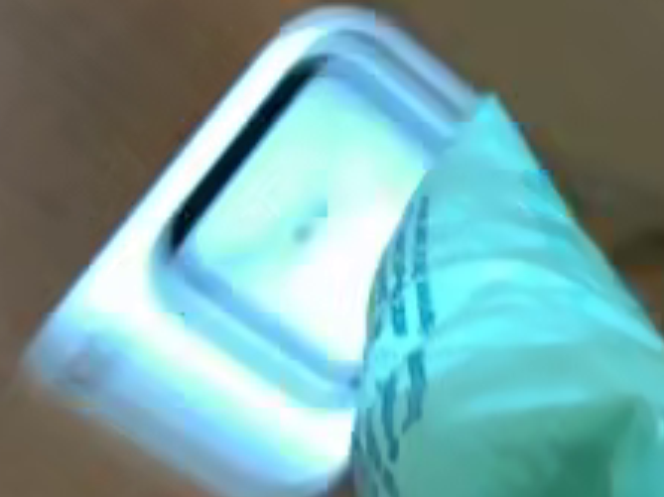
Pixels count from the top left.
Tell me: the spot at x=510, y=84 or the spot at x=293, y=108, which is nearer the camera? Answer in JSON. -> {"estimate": "spot at x=293, y=108"}
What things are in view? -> A white object with rounded corners and a recessed middle, and a teal plastic-looking package, are in view against a brown background.
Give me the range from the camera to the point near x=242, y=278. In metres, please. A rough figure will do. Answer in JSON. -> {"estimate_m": 0.27}
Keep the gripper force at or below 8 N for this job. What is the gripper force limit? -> 8 N
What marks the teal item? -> It has rows of dark, blurry print that look like lettering.
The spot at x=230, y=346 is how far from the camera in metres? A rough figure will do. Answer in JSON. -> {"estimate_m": 0.27}
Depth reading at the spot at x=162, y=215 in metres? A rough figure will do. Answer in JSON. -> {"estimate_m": 0.27}
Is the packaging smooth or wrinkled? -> The packaging is wrinkled.
